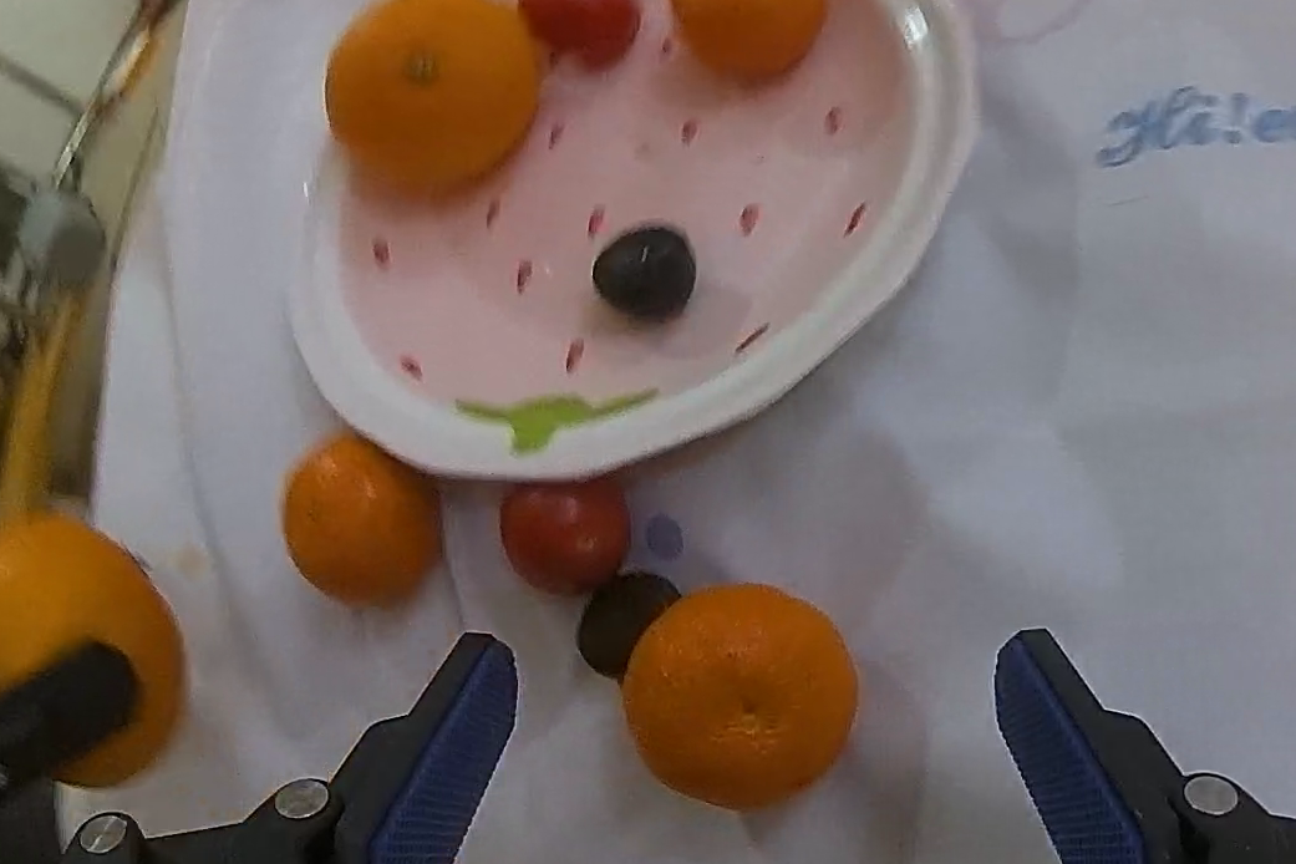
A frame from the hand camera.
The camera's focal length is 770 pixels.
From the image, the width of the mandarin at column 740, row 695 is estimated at 4.5 centimeters.
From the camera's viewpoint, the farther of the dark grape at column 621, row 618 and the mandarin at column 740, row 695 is the dark grape.
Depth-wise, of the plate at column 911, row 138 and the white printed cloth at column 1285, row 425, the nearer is the white printed cloth.
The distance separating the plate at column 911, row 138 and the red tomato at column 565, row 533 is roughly 11.8 centimeters.
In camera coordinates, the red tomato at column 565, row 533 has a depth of 15.5 centimeters.
